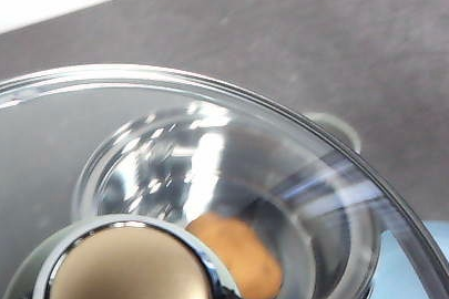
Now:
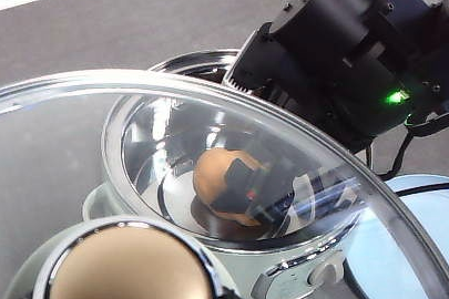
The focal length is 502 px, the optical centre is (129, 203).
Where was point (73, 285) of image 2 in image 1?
moved
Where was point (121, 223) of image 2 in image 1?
moved
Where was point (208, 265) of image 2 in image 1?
moved
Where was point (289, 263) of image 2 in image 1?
out of view
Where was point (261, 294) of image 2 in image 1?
out of view
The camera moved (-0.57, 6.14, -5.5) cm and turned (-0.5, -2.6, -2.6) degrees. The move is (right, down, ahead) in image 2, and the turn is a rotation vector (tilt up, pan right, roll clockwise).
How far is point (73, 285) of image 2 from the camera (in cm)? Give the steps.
In image 1: it moved, so can't triangulate
Estimated depth ≈ 11.2 cm
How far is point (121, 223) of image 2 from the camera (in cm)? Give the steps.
In image 1: it moved, so can't triangulate
Estimated depth ≈ 12.2 cm
